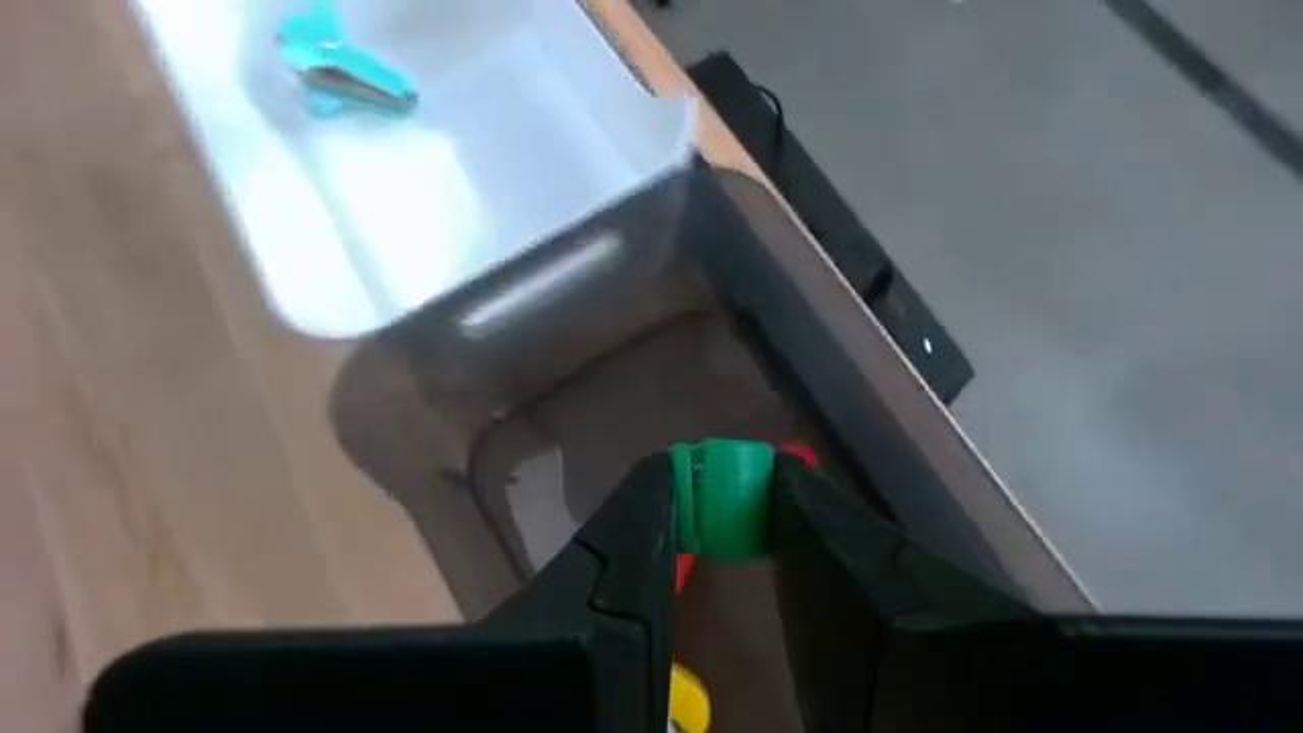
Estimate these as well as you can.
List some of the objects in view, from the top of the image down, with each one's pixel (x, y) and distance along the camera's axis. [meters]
teal clip: [338, 76], 0.275 m
black power strip: [754, 115], 0.715 m
white plastic tray: [526, 125], 0.294 m

